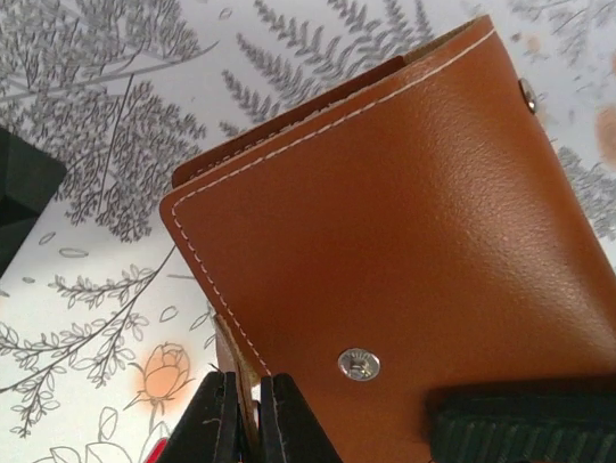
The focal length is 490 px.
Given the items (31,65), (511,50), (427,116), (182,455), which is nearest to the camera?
(182,455)

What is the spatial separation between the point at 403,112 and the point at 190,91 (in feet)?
0.40

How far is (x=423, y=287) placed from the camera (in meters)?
0.10

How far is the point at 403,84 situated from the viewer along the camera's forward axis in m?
0.08

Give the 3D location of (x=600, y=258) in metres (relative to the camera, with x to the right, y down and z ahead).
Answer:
(0.053, 0.005, 0.098)

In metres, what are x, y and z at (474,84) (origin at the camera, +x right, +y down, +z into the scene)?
(0.027, -0.024, 0.085)

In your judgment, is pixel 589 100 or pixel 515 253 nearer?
pixel 515 253

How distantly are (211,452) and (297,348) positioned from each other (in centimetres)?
4.2

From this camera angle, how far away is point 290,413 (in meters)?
0.07

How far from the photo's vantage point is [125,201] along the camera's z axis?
0.543 feet

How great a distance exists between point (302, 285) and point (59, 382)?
10.0 cm

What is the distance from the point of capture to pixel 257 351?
0.346 feet

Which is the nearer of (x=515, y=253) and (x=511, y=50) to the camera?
(x=515, y=253)

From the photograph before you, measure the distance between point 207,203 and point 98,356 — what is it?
9.2 centimetres

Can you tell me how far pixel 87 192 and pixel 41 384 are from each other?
0.06m

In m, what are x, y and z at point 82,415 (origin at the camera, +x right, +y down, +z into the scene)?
(-0.073, 0.060, 0.152)

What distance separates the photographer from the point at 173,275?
17.3cm

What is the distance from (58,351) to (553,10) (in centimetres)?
33.6

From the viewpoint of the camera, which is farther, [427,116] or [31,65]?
[31,65]

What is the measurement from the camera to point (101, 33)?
166 mm

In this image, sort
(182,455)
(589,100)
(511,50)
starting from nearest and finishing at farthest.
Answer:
1. (182,455)
2. (511,50)
3. (589,100)

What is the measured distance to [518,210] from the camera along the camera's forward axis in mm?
91

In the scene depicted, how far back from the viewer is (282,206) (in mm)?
93
